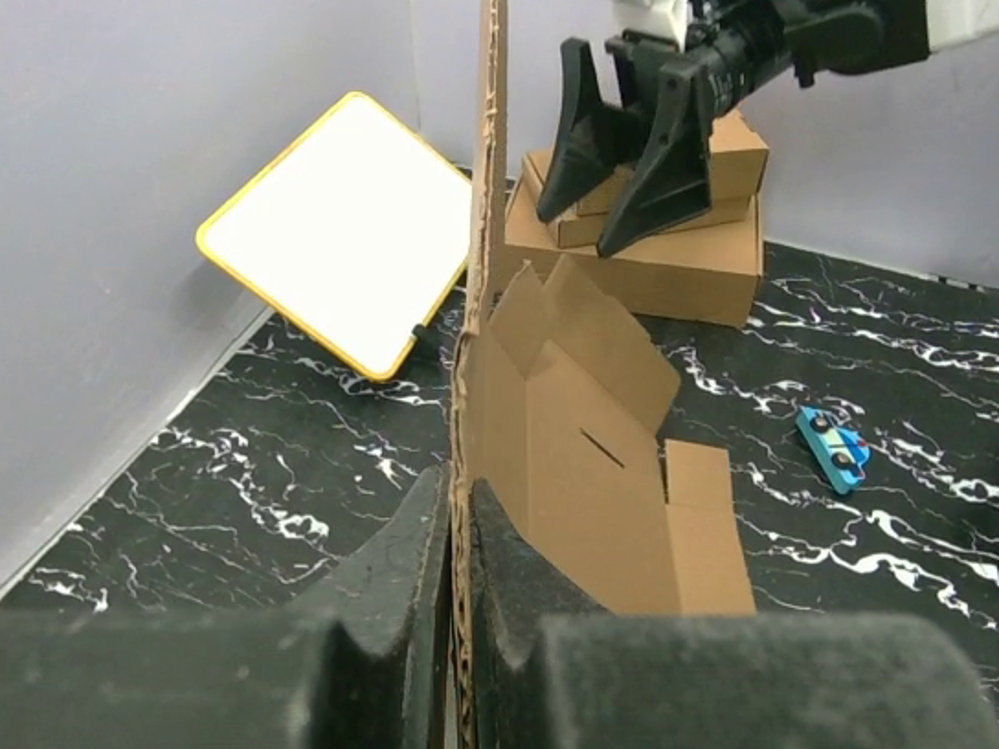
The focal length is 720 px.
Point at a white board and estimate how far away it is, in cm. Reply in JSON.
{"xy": [346, 234], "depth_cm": 69.8}
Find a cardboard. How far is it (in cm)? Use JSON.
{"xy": [739, 149], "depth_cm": 66.7}
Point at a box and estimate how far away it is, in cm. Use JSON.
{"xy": [689, 274], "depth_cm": 69.6}
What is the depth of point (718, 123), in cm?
70.1
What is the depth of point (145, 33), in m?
0.571
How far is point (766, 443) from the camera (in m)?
0.627
